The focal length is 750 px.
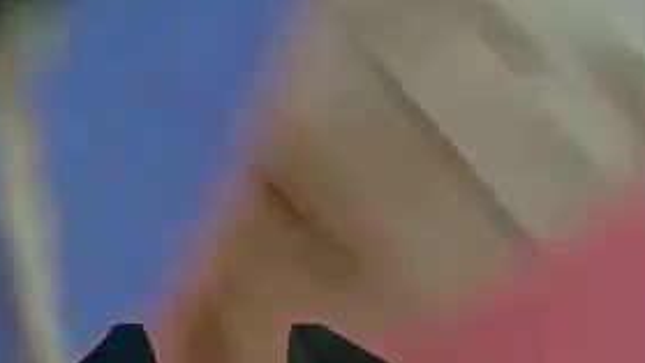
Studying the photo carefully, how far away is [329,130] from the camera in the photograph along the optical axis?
0.40m

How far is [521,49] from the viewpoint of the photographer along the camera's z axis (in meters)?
0.40

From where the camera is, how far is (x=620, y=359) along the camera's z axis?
1.000 feet

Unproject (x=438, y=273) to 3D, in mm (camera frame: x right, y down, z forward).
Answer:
(48, 40, 342)

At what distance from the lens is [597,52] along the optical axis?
15.27 inches

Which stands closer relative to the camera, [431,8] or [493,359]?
[493,359]

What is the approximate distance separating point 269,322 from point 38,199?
0.17 meters

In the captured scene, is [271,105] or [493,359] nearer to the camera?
[493,359]

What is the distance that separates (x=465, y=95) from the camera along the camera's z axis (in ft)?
1.29

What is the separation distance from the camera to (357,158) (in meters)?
0.39

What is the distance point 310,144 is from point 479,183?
8.6 cm

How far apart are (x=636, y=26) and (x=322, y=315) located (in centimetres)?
19.9

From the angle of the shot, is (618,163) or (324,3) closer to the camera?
(618,163)

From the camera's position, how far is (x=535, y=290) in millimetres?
328

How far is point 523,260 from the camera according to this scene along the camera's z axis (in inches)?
13.24

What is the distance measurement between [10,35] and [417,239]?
1.119 feet

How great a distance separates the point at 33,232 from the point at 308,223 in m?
0.16

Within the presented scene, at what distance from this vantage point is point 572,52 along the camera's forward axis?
0.39 meters

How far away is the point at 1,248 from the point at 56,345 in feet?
0.27

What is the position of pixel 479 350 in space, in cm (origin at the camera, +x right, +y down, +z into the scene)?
(6.1, 6.8, 31.8)

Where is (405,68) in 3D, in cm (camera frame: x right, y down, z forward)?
(4.1, -5.8, 41.3)
